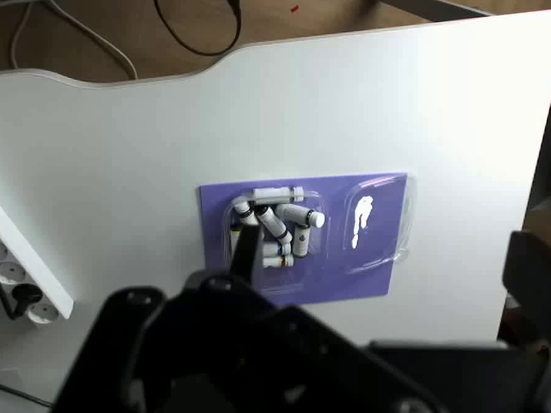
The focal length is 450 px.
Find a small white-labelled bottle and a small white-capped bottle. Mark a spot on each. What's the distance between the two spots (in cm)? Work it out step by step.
Small white-labelled bottle: at (300, 230), depth: about 70.6 cm
Small white-capped bottle: at (287, 195), depth: about 67.1 cm
Difference in the image plane: about 5.9 cm
Depth difference = 70.6 - 67.1 = 3.5 cm
Total distance = sqrt(difference in the image plane^2 + depth difference^2) = sqrt(5.9^2 + 3.5^2) = 6.9 cm
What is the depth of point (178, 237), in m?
0.70
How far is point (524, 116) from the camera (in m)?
0.71
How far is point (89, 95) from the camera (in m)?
0.56
